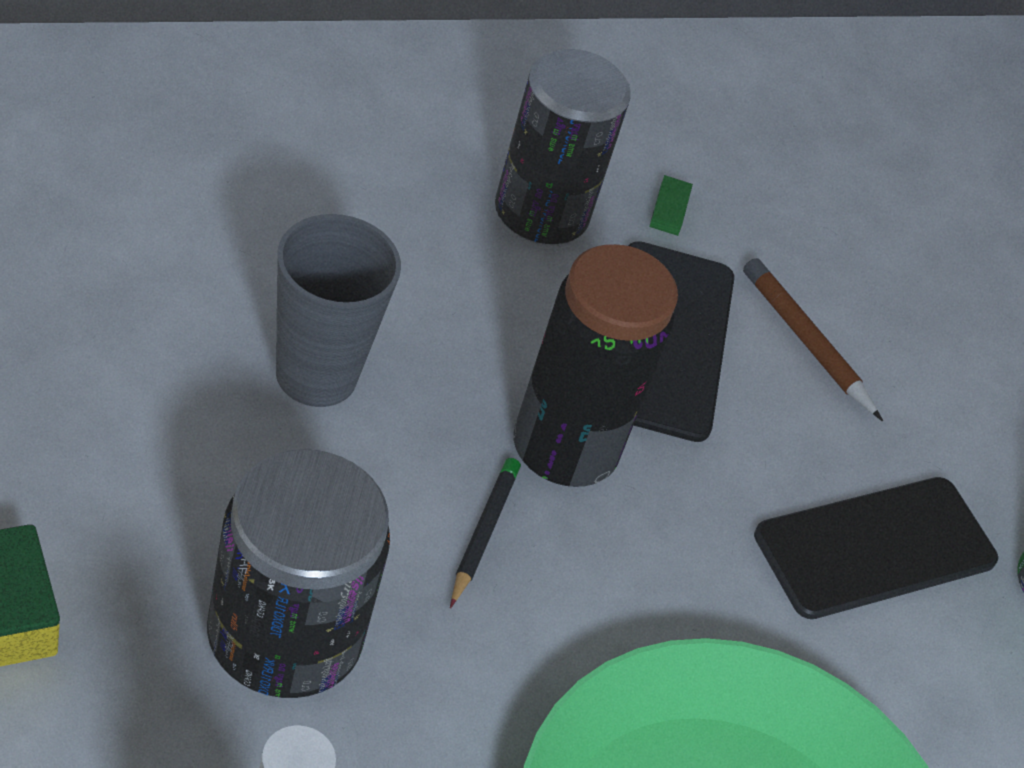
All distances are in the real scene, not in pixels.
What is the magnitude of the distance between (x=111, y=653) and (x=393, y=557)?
17.3cm

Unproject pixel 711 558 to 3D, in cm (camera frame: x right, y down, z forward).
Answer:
(12.0, 10.5, 123.7)

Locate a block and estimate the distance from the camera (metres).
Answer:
[671,205], 1.408 metres

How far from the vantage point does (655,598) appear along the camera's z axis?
47.65 inches

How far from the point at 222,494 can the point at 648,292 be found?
27.4cm

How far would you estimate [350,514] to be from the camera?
1056 millimetres

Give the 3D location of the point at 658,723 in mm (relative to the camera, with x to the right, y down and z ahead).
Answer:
(82, 190, 1151)

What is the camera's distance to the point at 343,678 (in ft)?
3.692

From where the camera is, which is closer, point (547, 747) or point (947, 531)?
point (547, 747)

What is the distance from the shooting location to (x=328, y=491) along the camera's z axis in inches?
41.83

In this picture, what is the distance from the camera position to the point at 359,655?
1.131 metres

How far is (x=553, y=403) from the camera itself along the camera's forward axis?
1196 millimetres

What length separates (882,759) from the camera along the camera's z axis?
1134mm

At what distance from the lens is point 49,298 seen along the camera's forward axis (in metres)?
1.262

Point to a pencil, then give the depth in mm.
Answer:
(485, 527), 1206 mm

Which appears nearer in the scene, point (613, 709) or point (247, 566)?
point (247, 566)

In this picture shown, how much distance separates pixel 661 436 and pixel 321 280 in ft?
0.769

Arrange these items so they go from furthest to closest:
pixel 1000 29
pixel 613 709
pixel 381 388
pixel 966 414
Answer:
pixel 1000 29 > pixel 966 414 > pixel 381 388 > pixel 613 709

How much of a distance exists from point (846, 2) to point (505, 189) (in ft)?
1.618
